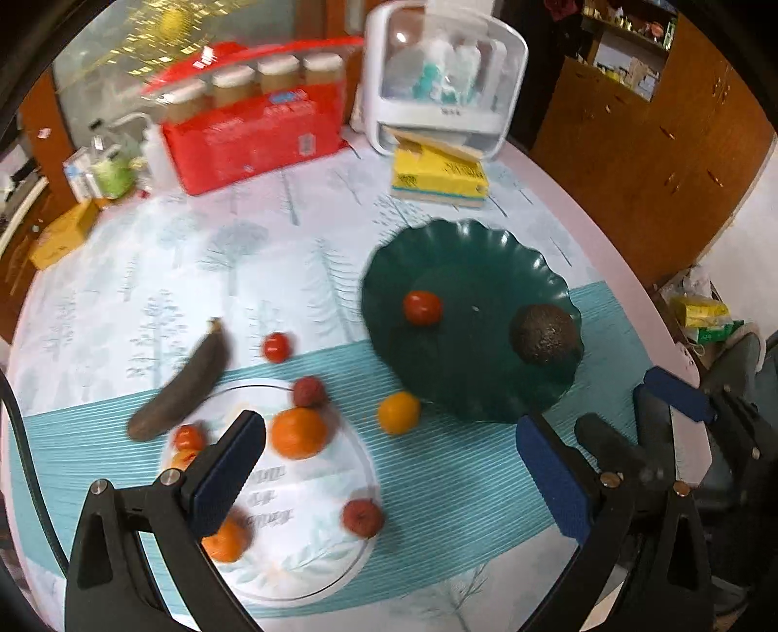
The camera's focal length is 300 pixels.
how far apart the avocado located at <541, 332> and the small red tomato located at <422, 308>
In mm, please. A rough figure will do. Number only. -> 108
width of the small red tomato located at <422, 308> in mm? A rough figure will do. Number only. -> 35
